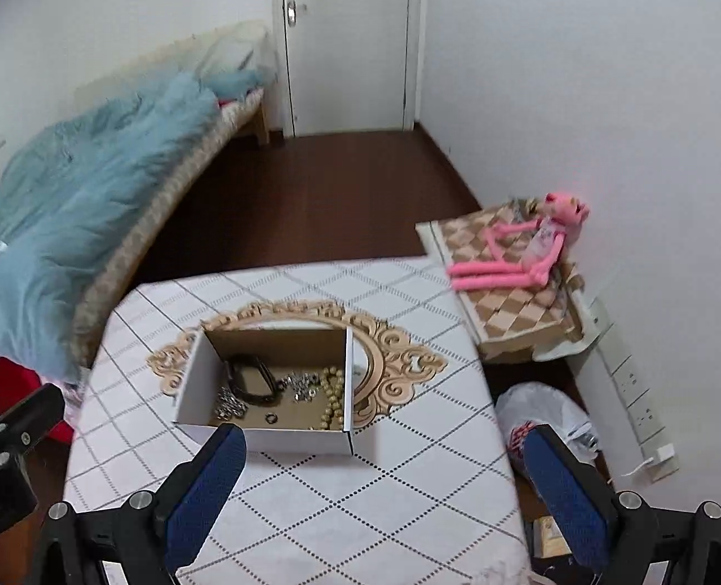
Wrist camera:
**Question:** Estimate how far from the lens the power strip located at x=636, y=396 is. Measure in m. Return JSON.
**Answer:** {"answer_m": 0.52}

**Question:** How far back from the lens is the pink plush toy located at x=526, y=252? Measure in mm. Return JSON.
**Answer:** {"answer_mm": 812}

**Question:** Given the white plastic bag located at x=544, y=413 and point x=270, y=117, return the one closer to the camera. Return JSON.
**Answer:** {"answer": "white plastic bag located at x=544, y=413"}

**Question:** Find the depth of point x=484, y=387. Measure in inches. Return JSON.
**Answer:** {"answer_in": 15}

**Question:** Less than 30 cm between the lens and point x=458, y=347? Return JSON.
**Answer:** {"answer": false}

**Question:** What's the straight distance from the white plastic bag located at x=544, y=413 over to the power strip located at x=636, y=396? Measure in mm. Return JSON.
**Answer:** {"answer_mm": 221}

